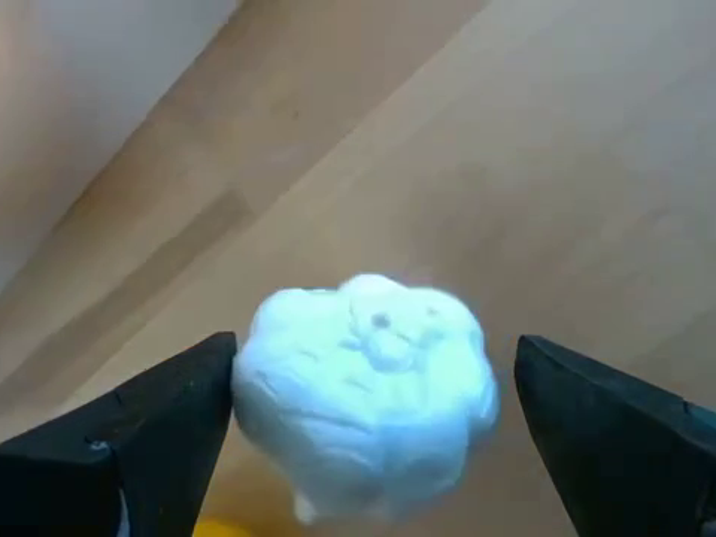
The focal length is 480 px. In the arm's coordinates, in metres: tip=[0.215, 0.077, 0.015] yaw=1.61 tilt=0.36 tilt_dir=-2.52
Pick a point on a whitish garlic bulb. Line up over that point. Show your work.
Whitish garlic bulb: at (366, 388)
Going straight down, the gripper lands at: (362, 357)
Offset right in the image ≈ 0.003 m
Offset up in the image ≈ -0.001 m
Image right, in the arm's axes = (cos(yaw), sin(yaw)) = (cos(1.61), sin(1.61)) = (-0.039, 0.999)
Image up, in the arm's axes = (-sin(yaw), cos(yaw)) = (-0.999, -0.039)
Move = offset right × image right + offset up × image up = 0.003 × (-0.039, 0.999) + (-0.001) × (-0.999, -0.039) = (0.001, 0.003) m
Target = tip + move = (0.215, 0.077) + (0.001, 0.003) = (0.216, 0.080) m
Length of the move = √(0.001² + 0.003²) = 0.003 m
Lined up before moving (within 0.02 m)? 0.003 < 0.02, so yes
